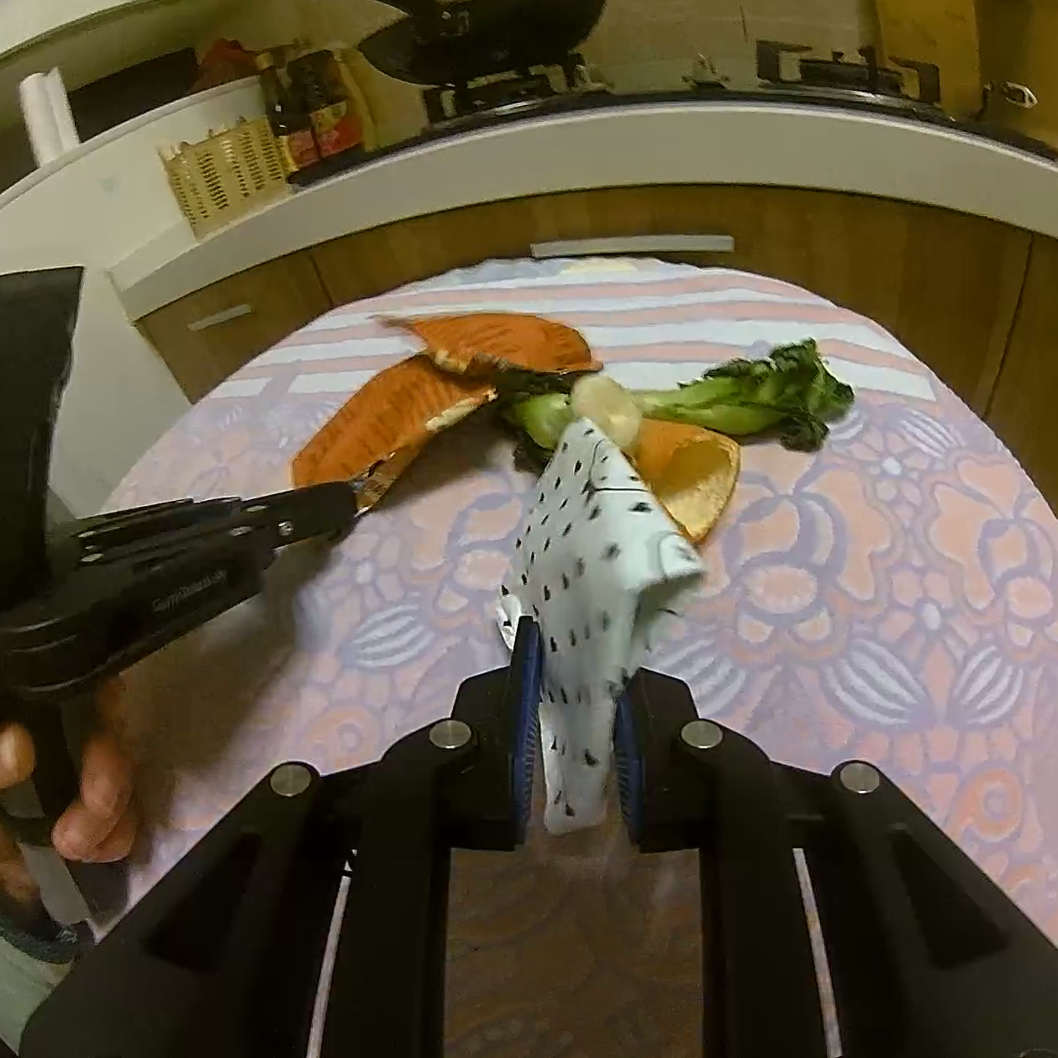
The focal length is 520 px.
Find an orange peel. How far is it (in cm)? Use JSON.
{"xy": [699, 478], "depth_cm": 15.7}
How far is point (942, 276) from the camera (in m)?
0.265
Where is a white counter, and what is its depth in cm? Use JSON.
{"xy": [577, 176], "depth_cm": 28.6}
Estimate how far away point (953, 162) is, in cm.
19.5
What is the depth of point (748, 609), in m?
0.148
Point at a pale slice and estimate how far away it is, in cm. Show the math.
Position in the image: (607, 407)
Edges: (573, 387), (640, 428)
Apparent size = √((640 − 573)² + (428 − 387)²) = 79 px
Physical size ≈ 2.3 cm
Distance = focal length × physical size / apparent size = 520 × 2.3 / 79 = 15.1 cm
